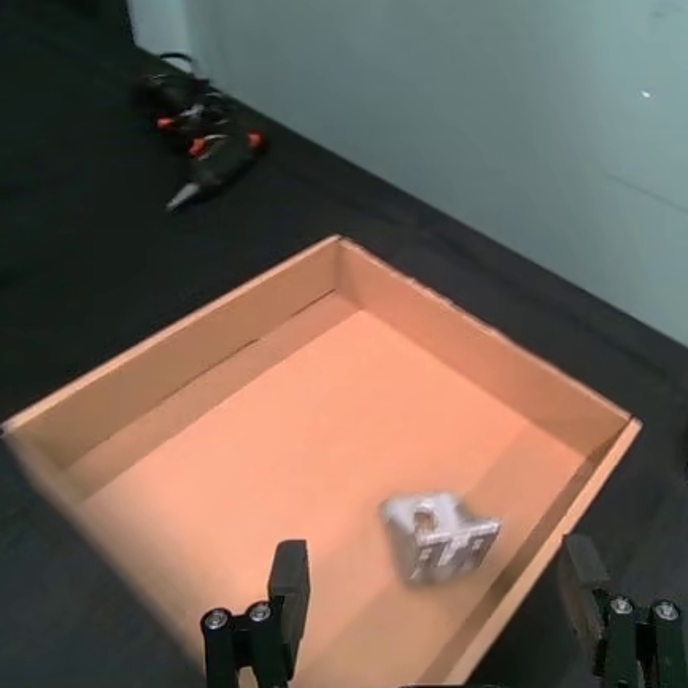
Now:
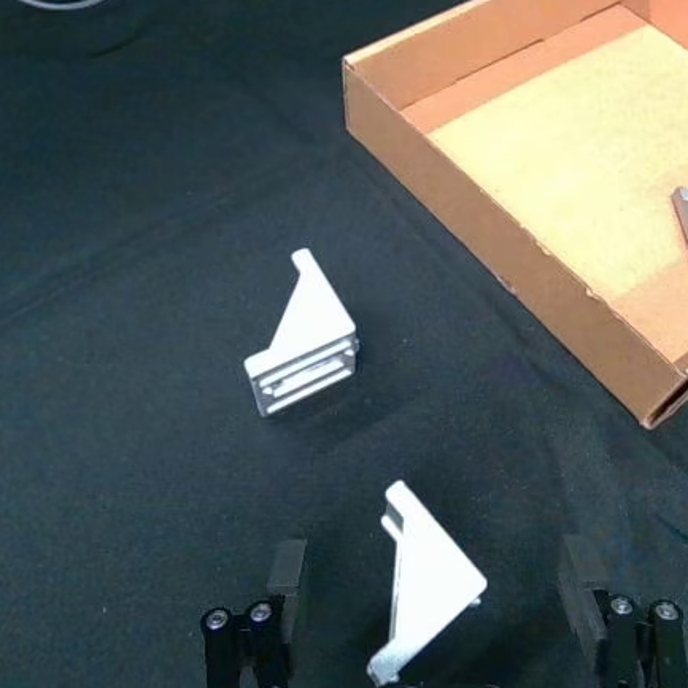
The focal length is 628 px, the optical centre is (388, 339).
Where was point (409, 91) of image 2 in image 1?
[100, 428]
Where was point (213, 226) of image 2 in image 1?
out of view
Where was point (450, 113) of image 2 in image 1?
[148, 445]
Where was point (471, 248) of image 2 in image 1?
[159, 620]
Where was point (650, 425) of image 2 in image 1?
out of view
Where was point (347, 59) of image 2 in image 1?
[6, 426]
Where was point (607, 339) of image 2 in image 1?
out of view
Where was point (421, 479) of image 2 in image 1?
out of view
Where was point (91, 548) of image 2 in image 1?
out of view
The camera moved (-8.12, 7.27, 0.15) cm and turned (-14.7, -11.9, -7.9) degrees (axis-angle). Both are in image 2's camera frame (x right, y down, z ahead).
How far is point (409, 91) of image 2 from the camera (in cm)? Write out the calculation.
In image 1: (100, 428)
Lens distortion: small
With the camera's turn undone = (100, 428) rotated by (14.7, 11.9, 7.9) degrees = (248, 236)
Disparity in x = 248 − 409 = -161 px
Pixels from centre = 248 − 388 = -140 px
Depth = (focal length × move right − pixels from centre × move ahead) / disparity = (628 × (-8.12) − (-140) × 0.15) / (-161) = (-5099.36 − (-21)) / (-161) = -5078.36 / (-161) = 31.5 cm
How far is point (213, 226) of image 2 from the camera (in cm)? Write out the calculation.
In image 1: out of view, so can't triangulate
Depth by eye ≈ 27.7 cm
